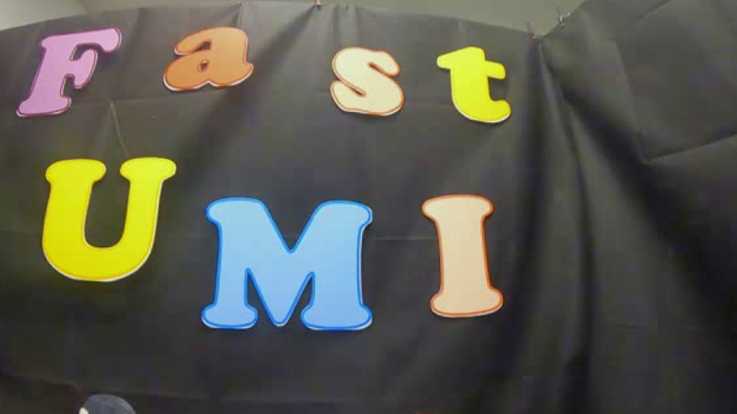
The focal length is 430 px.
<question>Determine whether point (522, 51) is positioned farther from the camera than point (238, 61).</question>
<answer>Yes</answer>
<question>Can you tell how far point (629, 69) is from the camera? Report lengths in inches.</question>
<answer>32.3in</answer>
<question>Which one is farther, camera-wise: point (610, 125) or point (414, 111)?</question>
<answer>Point (414, 111)</answer>
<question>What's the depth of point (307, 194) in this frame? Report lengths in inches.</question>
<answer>36.7in</answer>
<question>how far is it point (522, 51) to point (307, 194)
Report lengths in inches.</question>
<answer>33.0in</answer>
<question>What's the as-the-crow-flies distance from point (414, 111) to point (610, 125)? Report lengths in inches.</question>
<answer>19.2in</answer>
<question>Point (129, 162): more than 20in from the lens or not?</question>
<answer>Yes</answer>
